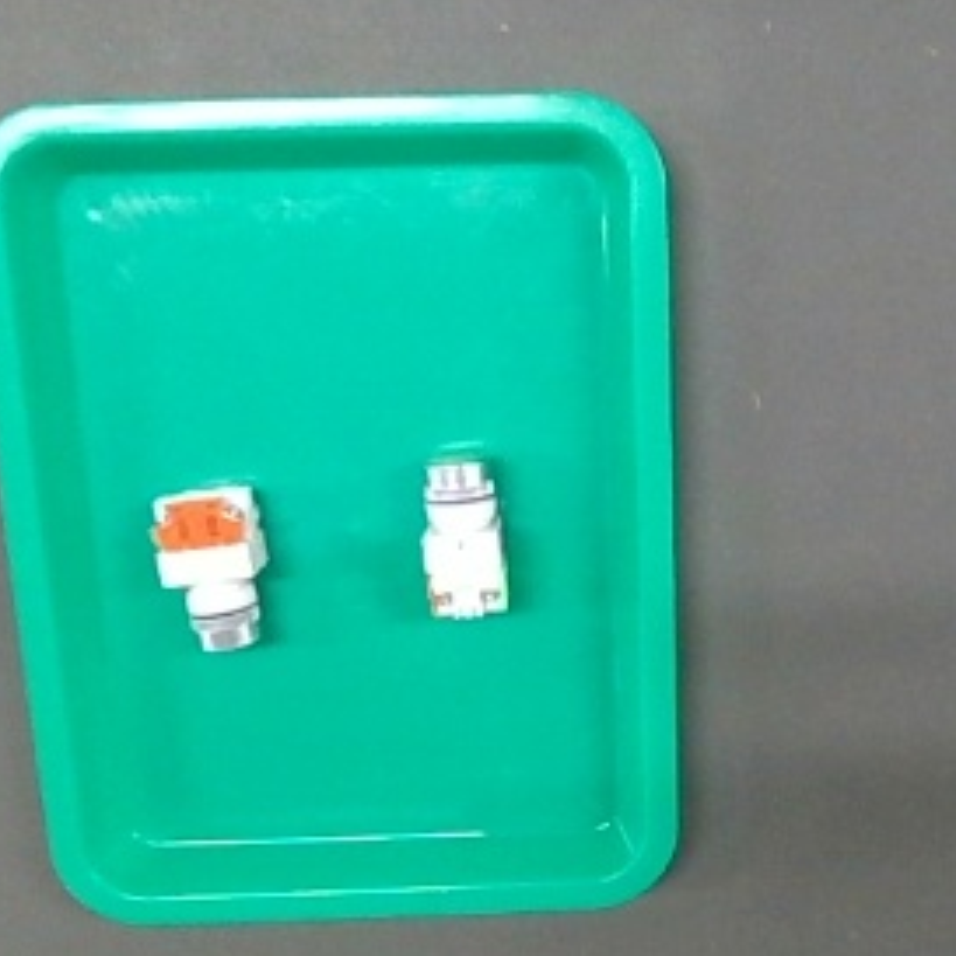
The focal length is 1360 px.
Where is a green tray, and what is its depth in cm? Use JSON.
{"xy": [299, 299], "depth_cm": 54.3}
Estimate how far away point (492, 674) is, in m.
0.583
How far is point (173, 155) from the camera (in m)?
0.520
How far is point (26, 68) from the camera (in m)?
0.519
